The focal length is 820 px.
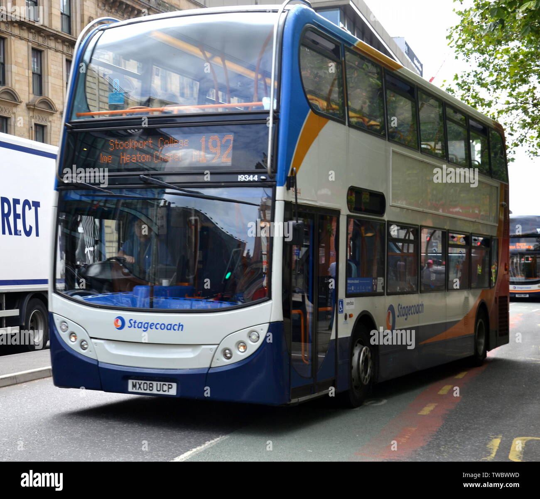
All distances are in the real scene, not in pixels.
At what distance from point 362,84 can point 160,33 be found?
2511 millimetres

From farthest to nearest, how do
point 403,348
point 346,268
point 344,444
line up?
point 403,348 → point 346,268 → point 344,444

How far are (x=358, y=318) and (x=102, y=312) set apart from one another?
2.97 meters

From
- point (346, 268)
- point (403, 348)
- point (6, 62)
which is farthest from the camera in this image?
point (6, 62)

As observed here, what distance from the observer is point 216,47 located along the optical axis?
8.02 m

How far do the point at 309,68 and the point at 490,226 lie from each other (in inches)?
314

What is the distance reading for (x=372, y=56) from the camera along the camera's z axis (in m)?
9.97

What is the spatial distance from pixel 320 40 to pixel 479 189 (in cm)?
671

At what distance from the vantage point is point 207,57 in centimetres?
801

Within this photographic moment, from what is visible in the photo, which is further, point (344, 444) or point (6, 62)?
point (6, 62)

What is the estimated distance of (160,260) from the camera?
777 cm

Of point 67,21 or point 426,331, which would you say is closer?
point 426,331

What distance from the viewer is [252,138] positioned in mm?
7652

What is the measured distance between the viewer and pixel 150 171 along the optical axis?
7914 millimetres

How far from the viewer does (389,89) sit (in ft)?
34.0

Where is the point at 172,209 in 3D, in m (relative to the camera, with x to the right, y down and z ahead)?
(-0.92, -0.37, 7.79)

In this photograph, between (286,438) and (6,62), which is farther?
(6,62)

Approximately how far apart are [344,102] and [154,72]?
2.13 m

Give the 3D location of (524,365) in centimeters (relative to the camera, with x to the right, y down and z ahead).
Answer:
(458, 208, 1485)

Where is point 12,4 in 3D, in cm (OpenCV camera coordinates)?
(-1004, -957, 3219)

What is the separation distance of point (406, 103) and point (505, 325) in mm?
6986

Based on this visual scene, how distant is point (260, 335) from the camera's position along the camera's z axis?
7.42m

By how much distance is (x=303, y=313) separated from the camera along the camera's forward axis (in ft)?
26.2
